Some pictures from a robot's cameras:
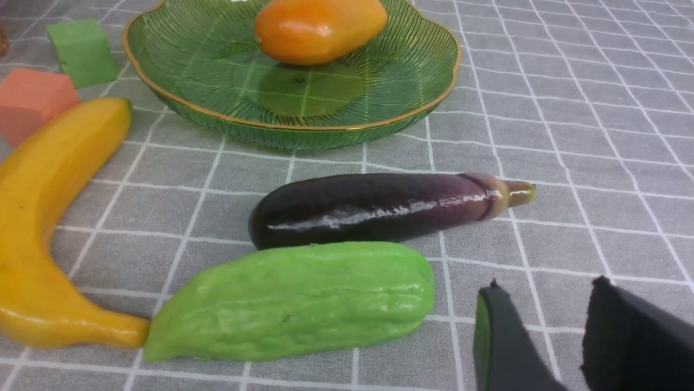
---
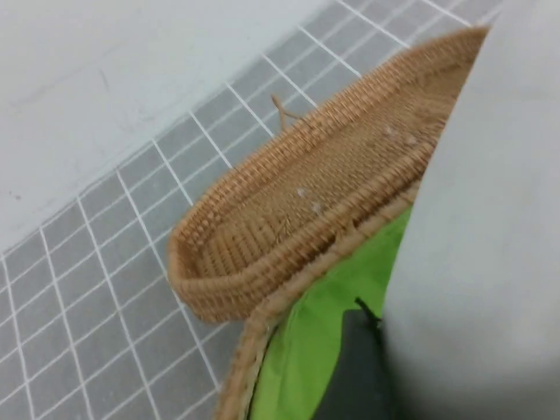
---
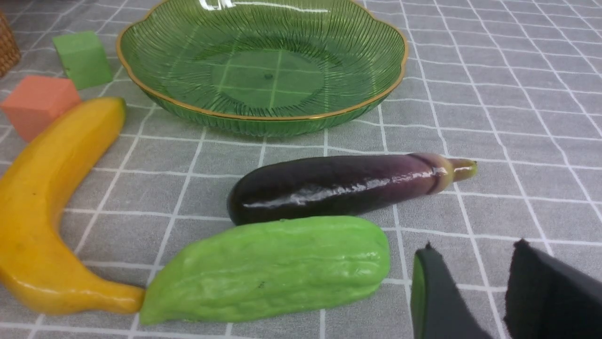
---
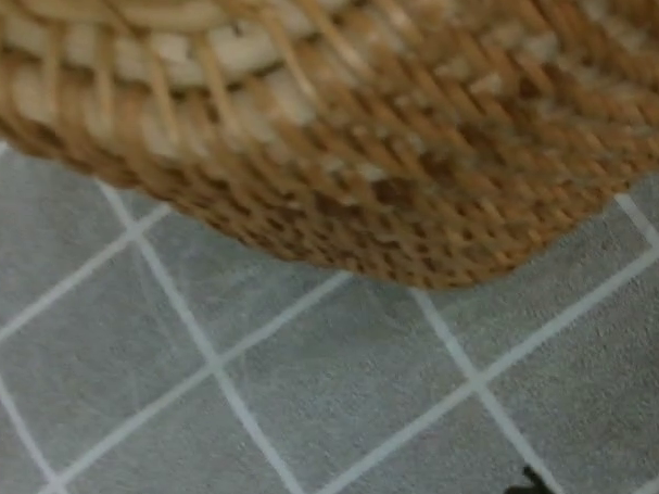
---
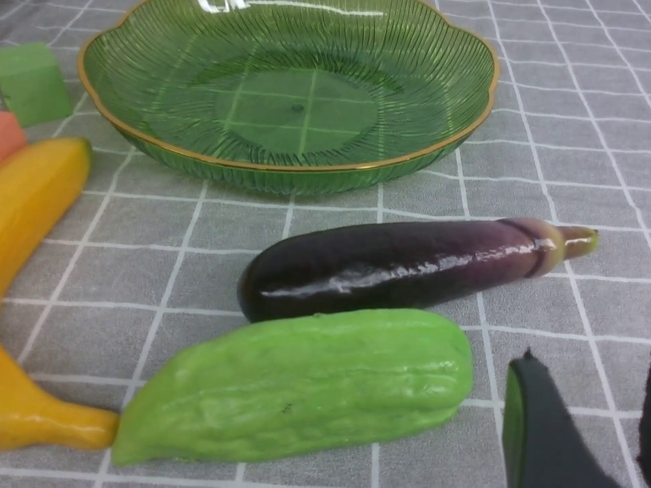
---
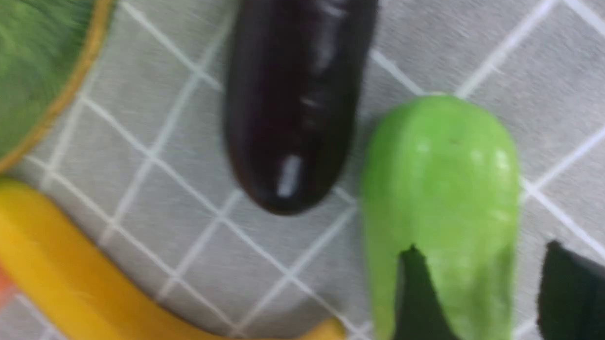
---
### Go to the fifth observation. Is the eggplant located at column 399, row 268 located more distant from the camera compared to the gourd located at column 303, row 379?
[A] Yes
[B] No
A

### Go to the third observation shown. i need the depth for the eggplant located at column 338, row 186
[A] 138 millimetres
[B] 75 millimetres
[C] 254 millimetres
C

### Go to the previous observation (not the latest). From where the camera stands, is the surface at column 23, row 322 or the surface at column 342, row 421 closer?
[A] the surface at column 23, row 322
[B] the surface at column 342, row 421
B

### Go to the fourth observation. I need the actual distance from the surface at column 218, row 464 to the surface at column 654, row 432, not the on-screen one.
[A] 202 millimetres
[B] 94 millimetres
B

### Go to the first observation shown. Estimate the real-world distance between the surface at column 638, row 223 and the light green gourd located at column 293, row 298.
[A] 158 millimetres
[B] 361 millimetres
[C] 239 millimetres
C

